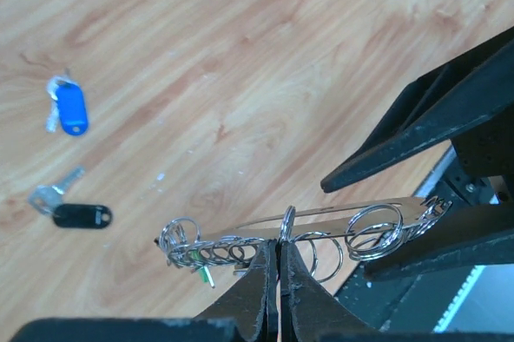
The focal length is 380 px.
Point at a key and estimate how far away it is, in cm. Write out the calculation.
Position in the image: (46, 198)
Edges: (35, 208), (81, 166)
Span in pixels = √((81 - 35)² + (208 - 166)²) = 62 px
Actual span ≈ 5.2 cm
Distance from the camera = focal length × actual span / span in pixels = 380 × 5.2 / 62 = 31.9 cm
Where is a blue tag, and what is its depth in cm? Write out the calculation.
Position in the image: (71, 106)
Edges: (66, 83), (76, 134)
Span in pixels = √((76 - 66)² + (134 - 83)²) = 52 px
Actual span ≈ 4.8 cm
Distance from the camera = focal length × actual span / span in pixels = 380 × 4.8 / 52 = 35.1 cm
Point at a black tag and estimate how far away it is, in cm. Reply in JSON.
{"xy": [74, 215], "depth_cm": 32.7}
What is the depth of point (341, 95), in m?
0.437
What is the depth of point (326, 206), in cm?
41.1
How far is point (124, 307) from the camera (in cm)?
33.5
